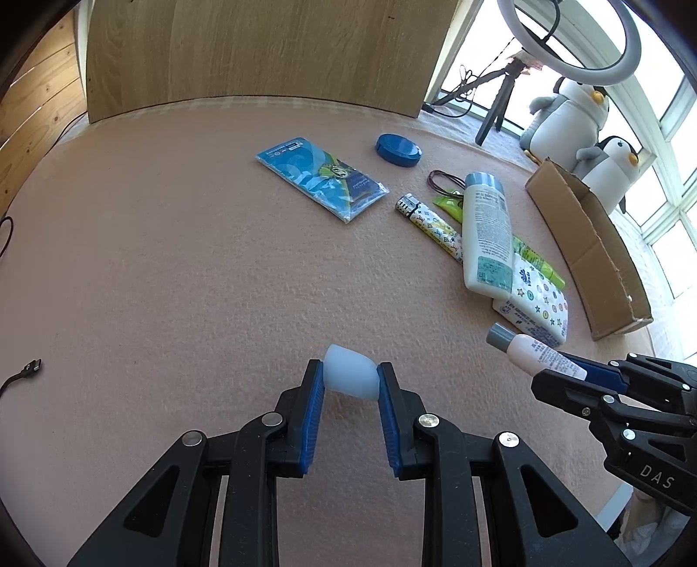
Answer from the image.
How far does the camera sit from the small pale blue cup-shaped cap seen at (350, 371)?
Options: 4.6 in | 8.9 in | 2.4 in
4.6 in
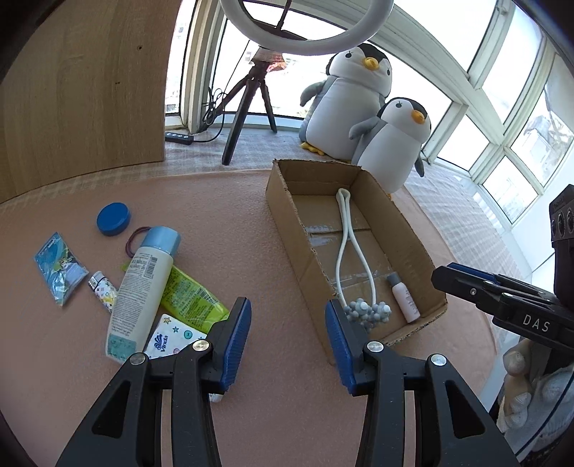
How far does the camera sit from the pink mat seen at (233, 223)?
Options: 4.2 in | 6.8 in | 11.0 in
11.0 in
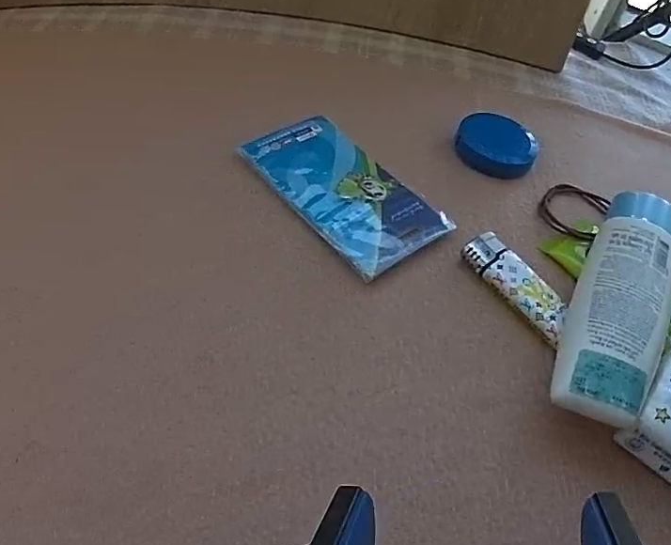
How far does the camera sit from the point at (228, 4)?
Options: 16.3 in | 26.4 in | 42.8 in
16.3 in
